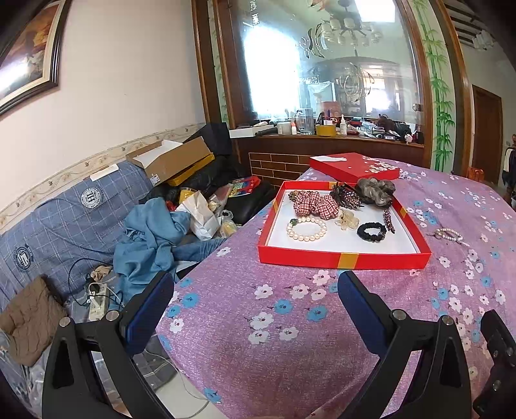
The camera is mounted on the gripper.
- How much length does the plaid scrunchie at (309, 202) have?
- Approximately 8.4 cm.
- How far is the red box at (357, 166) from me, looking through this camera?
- Approximately 55.2 cm.
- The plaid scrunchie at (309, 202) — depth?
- Approximately 35.9 cm.
